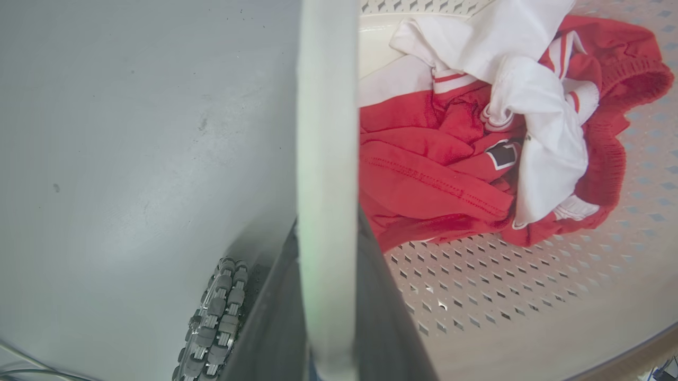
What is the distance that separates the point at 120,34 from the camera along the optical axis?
1.160ft

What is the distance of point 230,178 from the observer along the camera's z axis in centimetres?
43.2

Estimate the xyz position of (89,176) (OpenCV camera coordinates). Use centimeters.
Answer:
(-38.2, -1.1, 38.7)

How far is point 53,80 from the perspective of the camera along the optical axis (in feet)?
1.153

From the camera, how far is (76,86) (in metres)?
0.359

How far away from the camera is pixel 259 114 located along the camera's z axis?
1.388 feet

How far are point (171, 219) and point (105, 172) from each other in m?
0.119

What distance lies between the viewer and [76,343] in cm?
40.5

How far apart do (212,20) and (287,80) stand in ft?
0.440

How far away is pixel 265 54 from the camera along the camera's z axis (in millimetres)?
400

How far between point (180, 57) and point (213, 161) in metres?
0.160

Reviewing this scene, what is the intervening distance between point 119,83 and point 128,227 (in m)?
0.222

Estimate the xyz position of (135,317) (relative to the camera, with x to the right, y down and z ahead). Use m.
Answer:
(-0.338, 0.225, 0.422)

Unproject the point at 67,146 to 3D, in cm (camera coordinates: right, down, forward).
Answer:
(-41.0, -5.6, 37.7)

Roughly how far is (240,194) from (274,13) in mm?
280

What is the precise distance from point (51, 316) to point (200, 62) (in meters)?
0.469

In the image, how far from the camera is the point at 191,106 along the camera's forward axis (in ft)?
1.298

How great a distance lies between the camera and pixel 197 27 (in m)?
0.371
